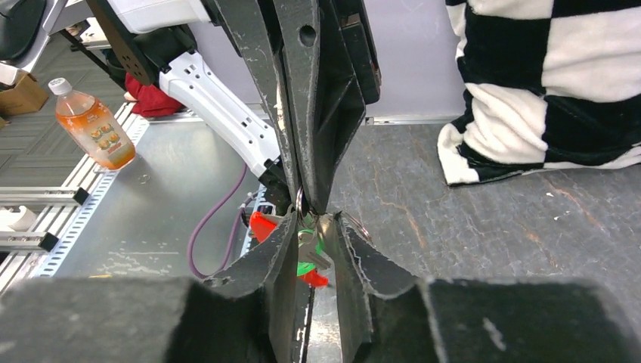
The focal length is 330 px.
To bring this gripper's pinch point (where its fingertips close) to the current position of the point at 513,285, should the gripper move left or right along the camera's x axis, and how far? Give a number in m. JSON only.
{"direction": "right", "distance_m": 0.021}

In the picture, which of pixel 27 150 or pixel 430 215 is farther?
pixel 27 150

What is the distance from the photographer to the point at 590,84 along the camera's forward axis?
0.436m

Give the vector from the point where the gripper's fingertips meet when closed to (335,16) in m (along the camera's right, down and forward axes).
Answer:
(0.010, -0.097, 0.007)

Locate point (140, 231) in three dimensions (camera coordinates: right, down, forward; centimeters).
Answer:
(-33.3, 9.2, 60.8)

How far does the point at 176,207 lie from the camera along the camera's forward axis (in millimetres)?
634

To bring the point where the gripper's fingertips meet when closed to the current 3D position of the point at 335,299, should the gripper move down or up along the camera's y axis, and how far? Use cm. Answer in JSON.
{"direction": "down", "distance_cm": 15.6}

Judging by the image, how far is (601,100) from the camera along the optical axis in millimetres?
449

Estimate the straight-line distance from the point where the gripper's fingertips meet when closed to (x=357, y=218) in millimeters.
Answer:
424

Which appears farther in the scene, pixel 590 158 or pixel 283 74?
pixel 590 158

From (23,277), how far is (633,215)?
40.24 inches

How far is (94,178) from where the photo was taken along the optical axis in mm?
716

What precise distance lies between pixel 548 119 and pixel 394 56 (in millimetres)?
306

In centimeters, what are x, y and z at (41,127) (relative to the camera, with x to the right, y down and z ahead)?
(-199.6, -39.7, 232.8)

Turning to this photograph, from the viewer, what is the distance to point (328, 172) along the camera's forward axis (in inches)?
6.52

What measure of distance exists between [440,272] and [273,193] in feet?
0.908

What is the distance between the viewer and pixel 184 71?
443 millimetres

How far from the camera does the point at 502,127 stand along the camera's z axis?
530 millimetres

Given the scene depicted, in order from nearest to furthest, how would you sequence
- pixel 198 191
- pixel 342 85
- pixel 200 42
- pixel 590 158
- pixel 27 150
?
pixel 342 85 → pixel 590 158 → pixel 198 191 → pixel 200 42 → pixel 27 150

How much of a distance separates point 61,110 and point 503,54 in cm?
76.4

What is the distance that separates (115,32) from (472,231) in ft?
1.890

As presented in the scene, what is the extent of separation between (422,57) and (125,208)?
66.6 centimetres

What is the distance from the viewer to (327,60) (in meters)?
0.171

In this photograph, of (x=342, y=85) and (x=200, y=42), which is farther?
(x=200, y=42)

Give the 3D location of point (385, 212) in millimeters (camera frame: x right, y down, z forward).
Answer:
(116, 52, 565)

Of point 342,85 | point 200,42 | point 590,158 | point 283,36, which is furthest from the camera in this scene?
point 200,42

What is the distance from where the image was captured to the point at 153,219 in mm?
621
